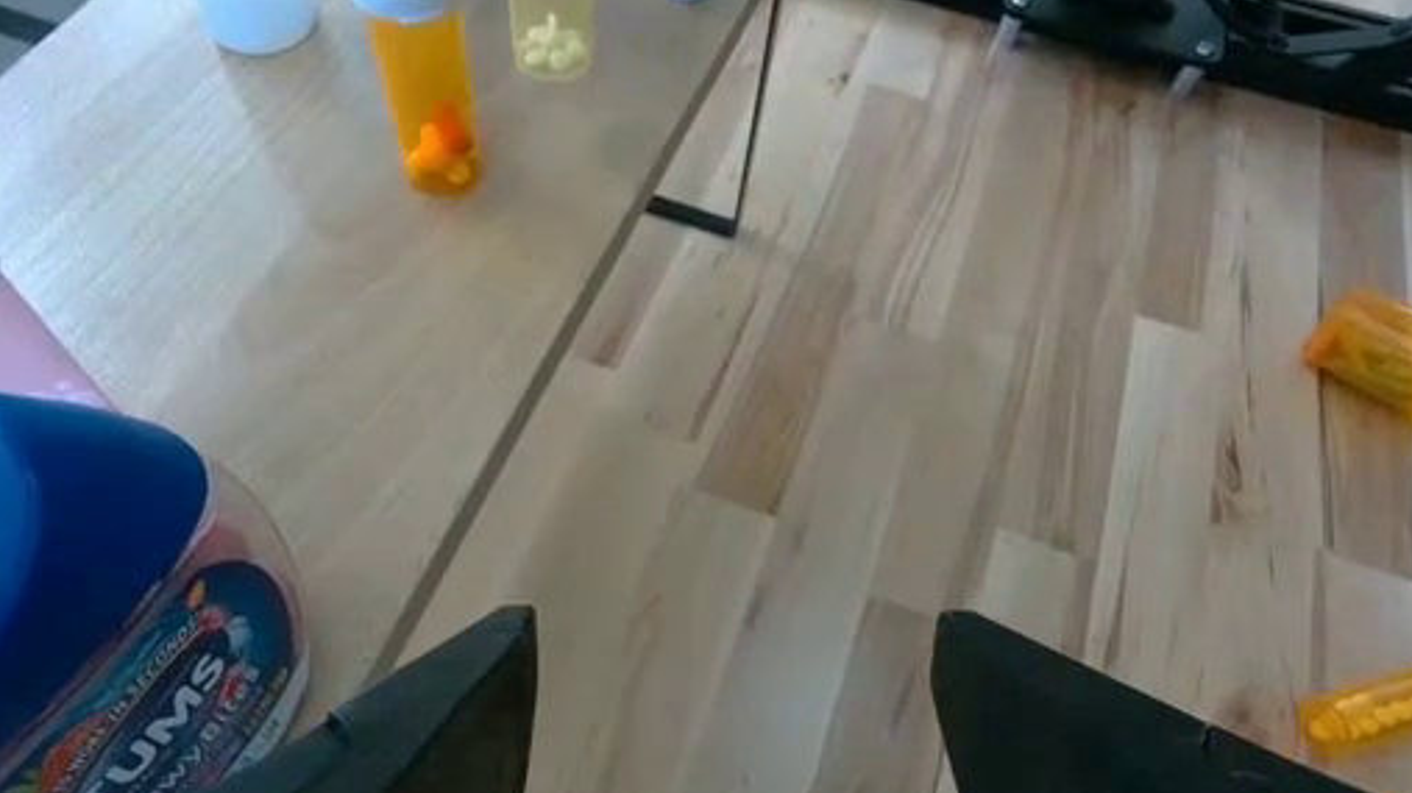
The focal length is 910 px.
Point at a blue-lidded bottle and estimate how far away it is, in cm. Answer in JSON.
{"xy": [43, 641], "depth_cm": 11.1}
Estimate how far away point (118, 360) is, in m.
0.226
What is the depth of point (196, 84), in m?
0.274
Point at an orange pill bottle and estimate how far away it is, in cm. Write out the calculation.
Location: (452, 146)
Edges: (388, 97), (468, 72)
Apparent size = sqrt((468 - 388)^2 + (97 - 72)^2) = 84 px
Actual size: about 2.2 cm
Distance from the camera = focal length * actual size / apparent size = 910 * 2.2 / 84 = 23.8 cm
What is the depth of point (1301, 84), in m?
0.517
